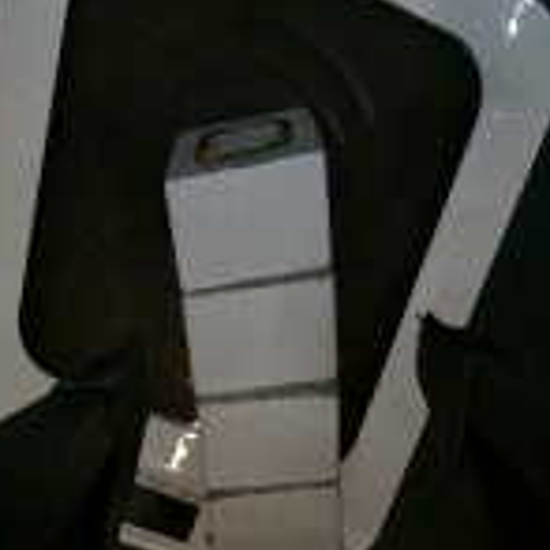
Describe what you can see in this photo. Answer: A tall white object with dark bands across it stands out against a dark panel with faint curved lines. The panel is bordered by a pale, shiny surface, and dark gripper fingers reach in from the lower left and right. The picture is dim and blurry.
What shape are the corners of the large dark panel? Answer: The visible corners of the dark panel are rounded.
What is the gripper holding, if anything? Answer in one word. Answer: Nothing
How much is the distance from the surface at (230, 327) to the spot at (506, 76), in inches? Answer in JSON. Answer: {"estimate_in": 3.6}
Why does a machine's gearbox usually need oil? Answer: Oil reduces friction and wear between the gears and helps carry away heat.
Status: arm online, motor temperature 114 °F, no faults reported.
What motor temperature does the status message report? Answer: 114 °F
